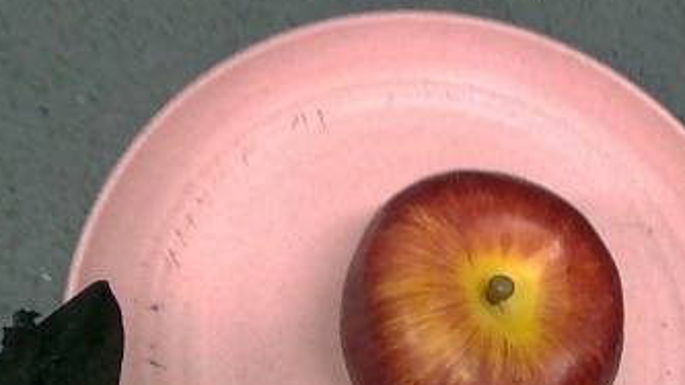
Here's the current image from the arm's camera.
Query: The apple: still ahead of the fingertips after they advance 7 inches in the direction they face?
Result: No
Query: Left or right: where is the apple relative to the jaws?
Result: Right
